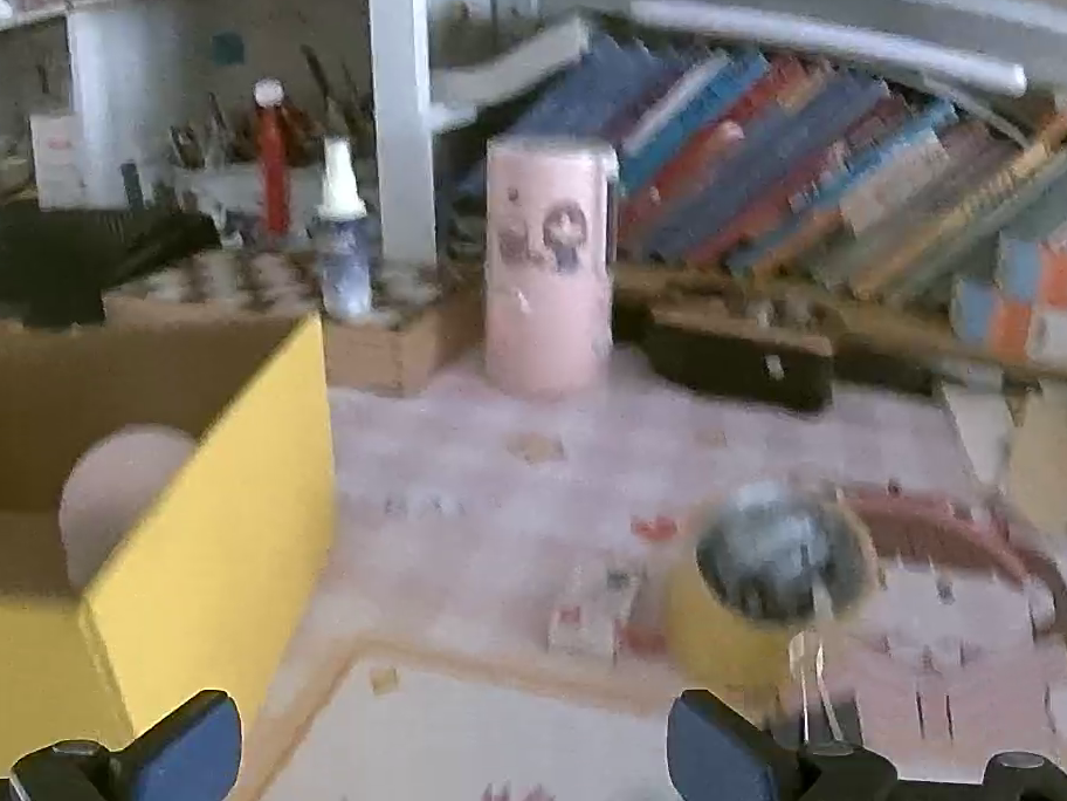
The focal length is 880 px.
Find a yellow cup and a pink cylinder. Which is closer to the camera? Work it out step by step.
Yellow cup: pixel (763, 586), depth ≈ 32.8 cm
Pink cylinder: pixel (552, 269), depth ≈ 53.5 cm
Comparison: 32.8 < 53.5
Closer: yellow cup
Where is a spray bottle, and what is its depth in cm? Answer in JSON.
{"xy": [344, 246], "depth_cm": 57.1}
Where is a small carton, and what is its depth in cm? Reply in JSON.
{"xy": [593, 609], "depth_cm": 37.1}
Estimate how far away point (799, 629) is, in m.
0.31
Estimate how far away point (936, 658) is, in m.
0.35
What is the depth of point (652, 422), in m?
0.55
